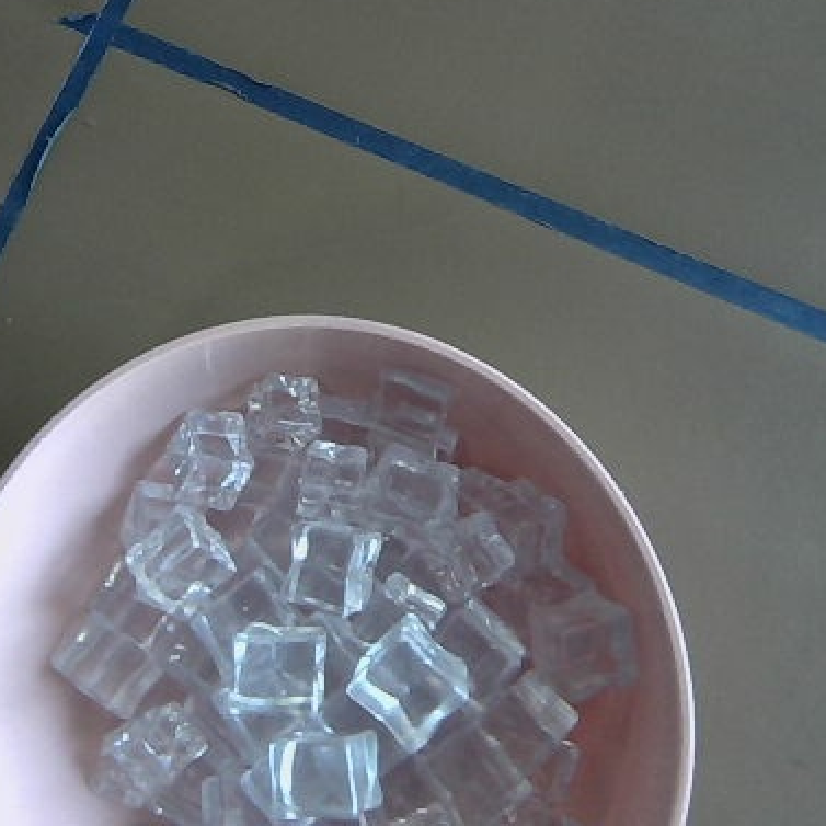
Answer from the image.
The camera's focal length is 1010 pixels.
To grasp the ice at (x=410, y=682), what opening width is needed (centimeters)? 2.9cm
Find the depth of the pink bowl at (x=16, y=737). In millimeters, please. 301mm
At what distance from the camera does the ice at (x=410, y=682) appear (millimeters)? 295mm
